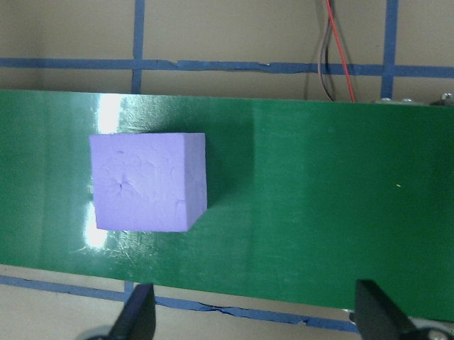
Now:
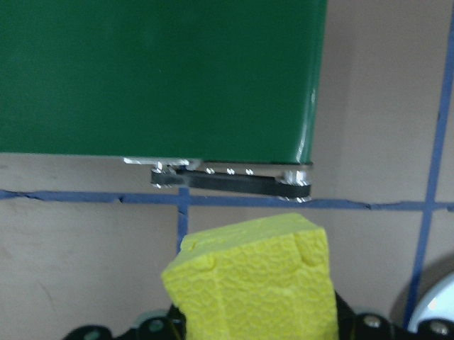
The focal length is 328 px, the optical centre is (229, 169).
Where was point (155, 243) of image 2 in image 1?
out of view
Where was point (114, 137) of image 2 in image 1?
[340, 289]
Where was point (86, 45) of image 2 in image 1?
[322, 208]
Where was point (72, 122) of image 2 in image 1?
[302, 273]
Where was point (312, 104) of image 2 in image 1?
out of view
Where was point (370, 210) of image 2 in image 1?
out of view
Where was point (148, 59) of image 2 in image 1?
[378, 222]
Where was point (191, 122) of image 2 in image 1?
[416, 281]
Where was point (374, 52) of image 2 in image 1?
out of view
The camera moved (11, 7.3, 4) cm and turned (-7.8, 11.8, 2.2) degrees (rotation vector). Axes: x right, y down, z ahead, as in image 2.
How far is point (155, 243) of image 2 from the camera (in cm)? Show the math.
In image 1: out of view, so can't triangulate
Depth ~ 31.2 cm
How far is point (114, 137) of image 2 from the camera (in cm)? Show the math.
In image 1: (340, 289)
Lens distortion: small
With the camera's turn undone = (340, 289) rotated by (7.8, -11.8, -2.2) degrees = (269, 233)
Disparity in x = 269 - 114 = 155 px
Pixels from centre = 269 - 229 = 40 px
Depth = (focal length * move right - pixels from centre * move ahead) / disparity = (328 * 11 - 40 * 4) / 155 = (3608 - 160) / 155 = 3448 / 155 = 22.2 cm
